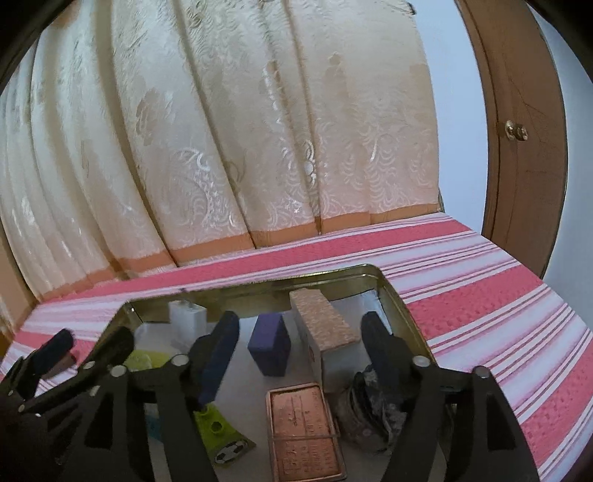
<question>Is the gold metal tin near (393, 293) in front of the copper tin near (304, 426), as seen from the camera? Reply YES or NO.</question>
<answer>NO.</answer>
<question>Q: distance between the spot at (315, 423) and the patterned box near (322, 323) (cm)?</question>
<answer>6.7 cm.</answer>
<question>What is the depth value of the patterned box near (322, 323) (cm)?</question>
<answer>14.2 cm.</answer>
